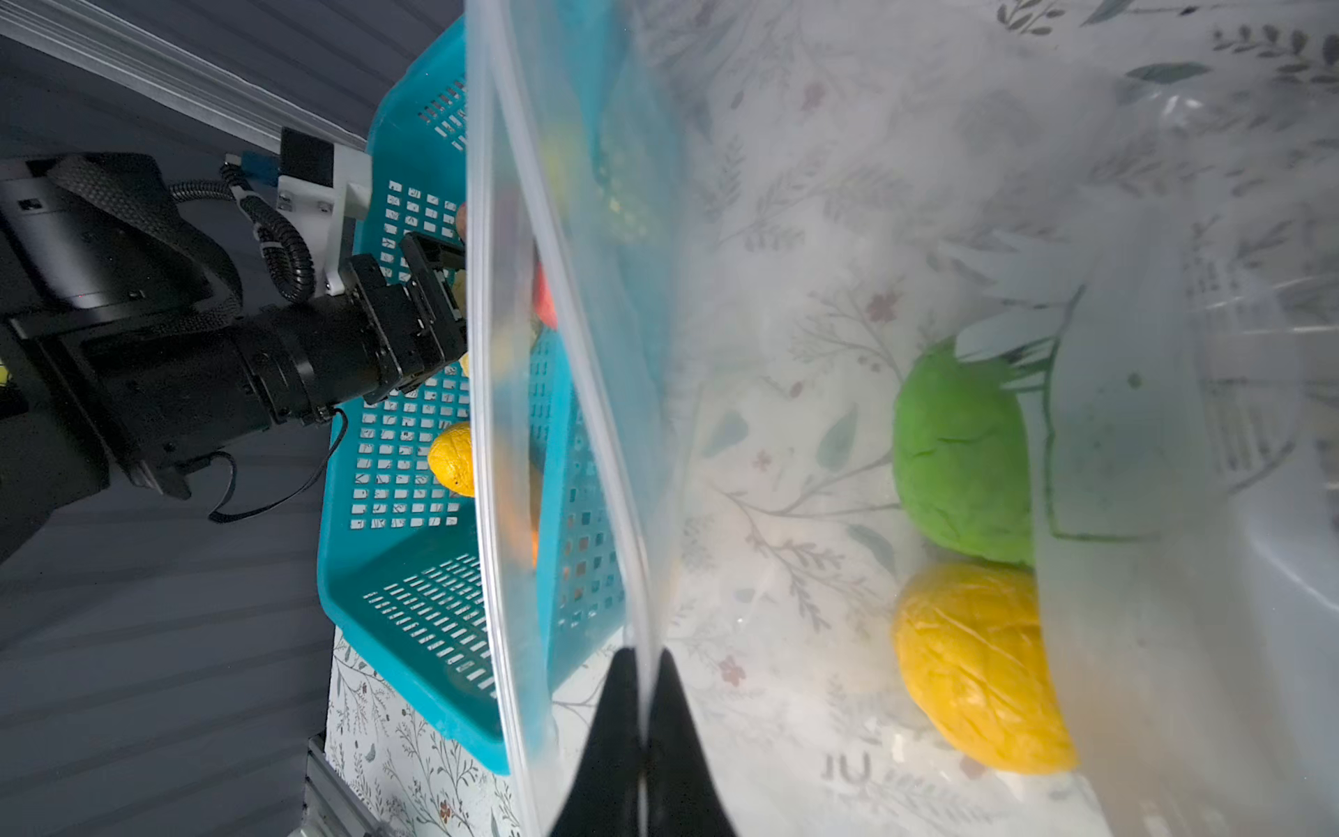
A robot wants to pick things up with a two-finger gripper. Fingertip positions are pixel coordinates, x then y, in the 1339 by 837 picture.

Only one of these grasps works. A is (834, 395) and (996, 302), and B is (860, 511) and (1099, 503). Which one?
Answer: B

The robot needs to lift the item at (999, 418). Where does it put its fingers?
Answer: [[849, 608], [1127, 612]]

